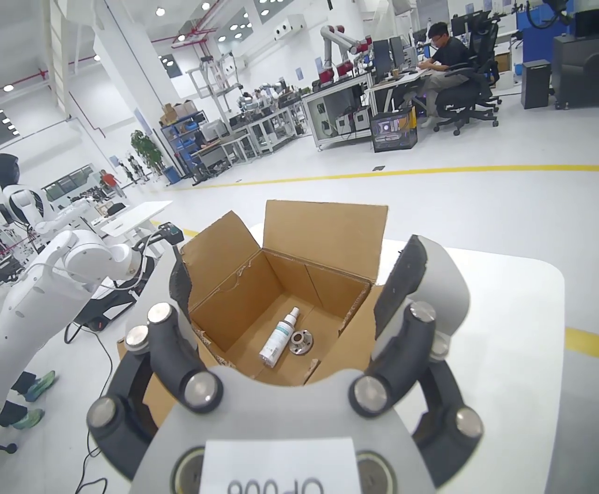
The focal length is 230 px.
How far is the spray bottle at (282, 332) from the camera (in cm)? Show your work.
True size ≈ 13.8 cm
Endpoints: (264, 363), (298, 308)
Apparent size = √((298 − 264)² + (363 − 308)²) = 65 px
Depth = focal length × true size ÷ apparent size = 230 × 13.8 ÷ 65 = 48.8 cm
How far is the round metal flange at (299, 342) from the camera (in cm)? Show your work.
True size ≈ 5.0 cm
Endpoints: (289, 342), (312, 342)
Apparent size = 312 − 289 = 23 px
Depth = focal length × true size ÷ apparent size = 230 × 5.0 ÷ 23 = 50.0 cm
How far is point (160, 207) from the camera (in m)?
2.106
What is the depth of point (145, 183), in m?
6.467
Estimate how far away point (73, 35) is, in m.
4.809
